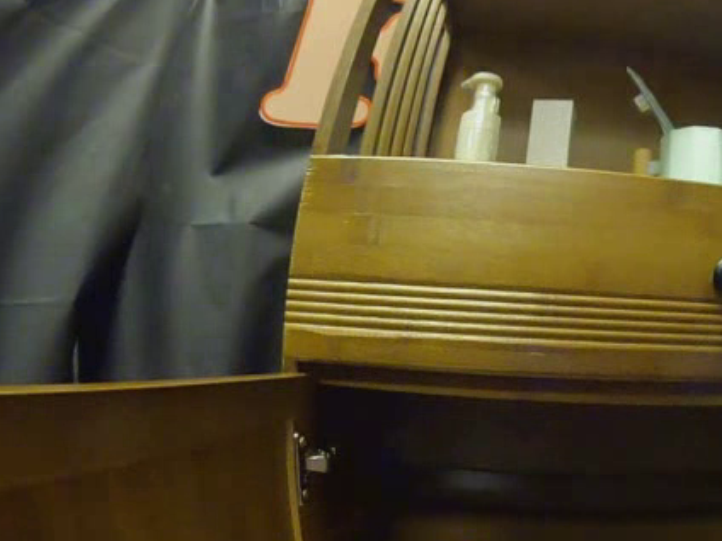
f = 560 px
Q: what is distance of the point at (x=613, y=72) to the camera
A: It's about 66.6 centimeters away.
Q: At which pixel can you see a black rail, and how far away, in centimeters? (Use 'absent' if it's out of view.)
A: absent
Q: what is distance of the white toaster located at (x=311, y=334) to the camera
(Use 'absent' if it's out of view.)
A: absent
